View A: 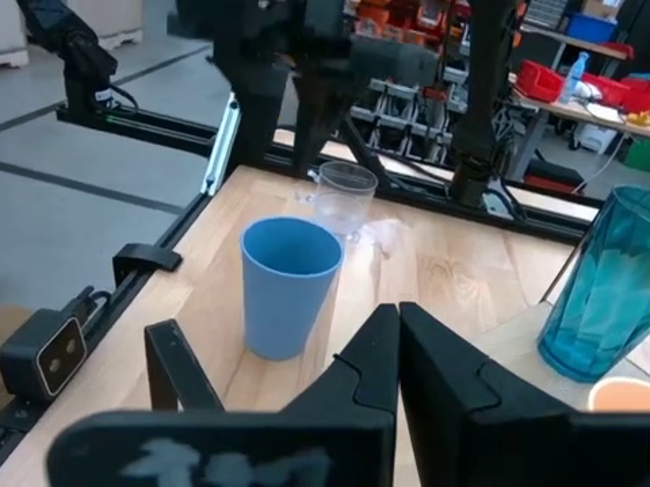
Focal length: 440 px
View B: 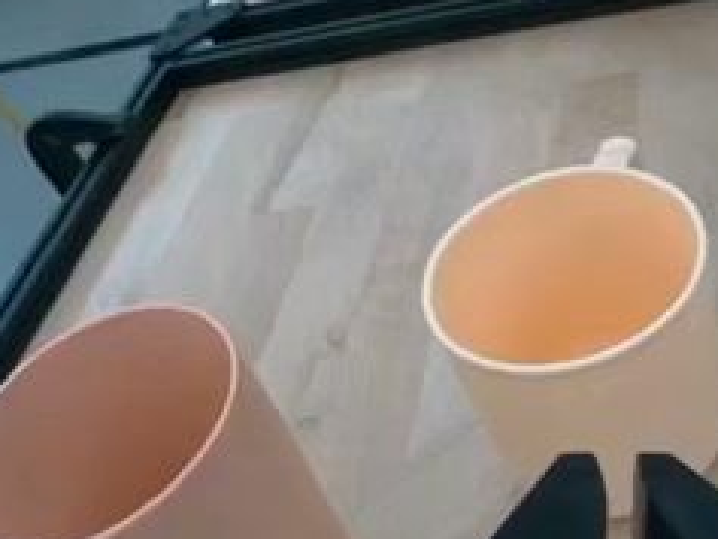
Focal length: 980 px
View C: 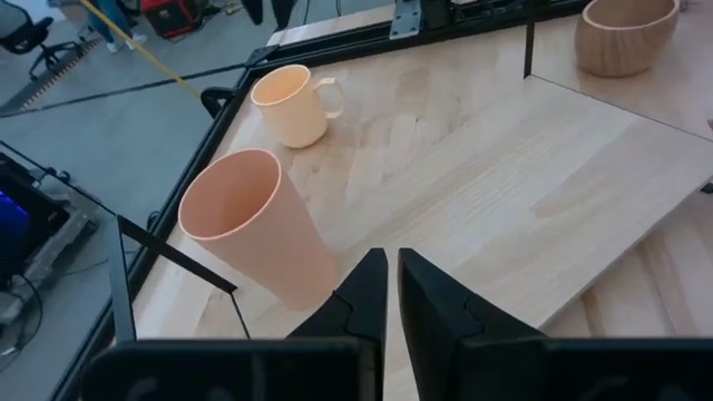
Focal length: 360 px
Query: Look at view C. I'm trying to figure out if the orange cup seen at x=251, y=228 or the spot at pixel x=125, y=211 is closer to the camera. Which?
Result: The orange cup seen at x=251, y=228.
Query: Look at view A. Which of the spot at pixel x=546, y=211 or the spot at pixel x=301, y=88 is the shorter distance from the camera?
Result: The spot at pixel x=301, y=88.
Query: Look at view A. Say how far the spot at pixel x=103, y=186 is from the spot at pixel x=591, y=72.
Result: 3.98 meters.
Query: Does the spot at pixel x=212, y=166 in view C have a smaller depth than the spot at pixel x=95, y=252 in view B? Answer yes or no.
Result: Yes.
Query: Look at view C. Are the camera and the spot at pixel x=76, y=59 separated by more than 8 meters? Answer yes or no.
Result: No.
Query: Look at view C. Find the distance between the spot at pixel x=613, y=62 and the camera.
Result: 0.41 meters.
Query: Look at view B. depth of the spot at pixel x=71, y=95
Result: 3.01 meters.
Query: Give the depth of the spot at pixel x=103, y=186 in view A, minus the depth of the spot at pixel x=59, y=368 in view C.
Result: 0.61 meters.
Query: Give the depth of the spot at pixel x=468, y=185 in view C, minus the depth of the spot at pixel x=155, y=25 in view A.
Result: -4.13 meters.
